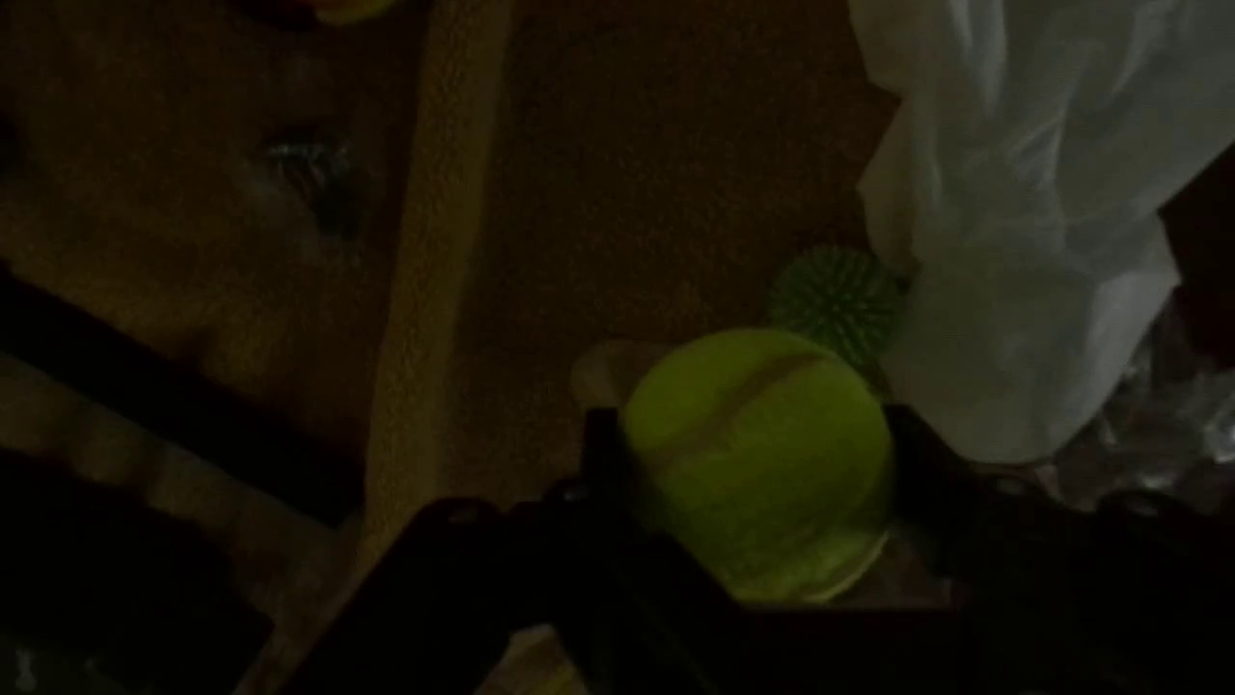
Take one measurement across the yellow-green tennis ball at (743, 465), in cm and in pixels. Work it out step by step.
Real size ≈ 4.8 cm
Edges: (641, 465), (891, 465)
Size in pixels = 891 - 641 = 250 px
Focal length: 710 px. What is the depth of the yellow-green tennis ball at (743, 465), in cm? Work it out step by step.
Distance from the camera = focal length * real size / size in pixels = 710 * 4.8 / 250 = 13.6 cm
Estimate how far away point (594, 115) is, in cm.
21.1
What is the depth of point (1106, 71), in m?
0.158
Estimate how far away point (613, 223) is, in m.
0.224
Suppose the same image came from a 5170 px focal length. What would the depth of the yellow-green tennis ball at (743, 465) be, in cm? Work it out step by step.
Distance from the camera = focal length * real size / size in pixels = 5170 * 4.8 / 250 = 99.3 cm
